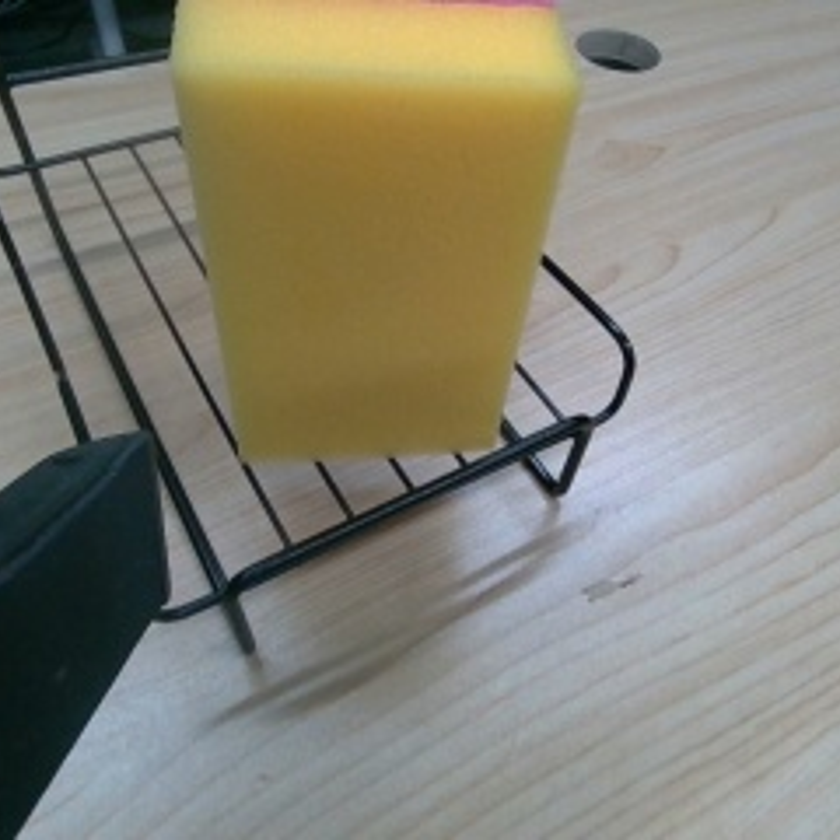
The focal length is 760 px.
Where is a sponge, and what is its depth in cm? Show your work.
Location: (376, 225)
Edge pixels: (201, 231), (544, 231)
Span in the image = 544 − 201 = 343 px
Physical span ≈ 6.7 cm
Distance = focal length × physical span ÷ span in the image = 760 × 6.7 ÷ 343 = 14.8 cm
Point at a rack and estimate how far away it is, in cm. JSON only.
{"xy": [593, 376], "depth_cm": 28.2}
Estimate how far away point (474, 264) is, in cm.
15.8
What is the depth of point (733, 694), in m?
0.213
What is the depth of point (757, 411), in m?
0.278
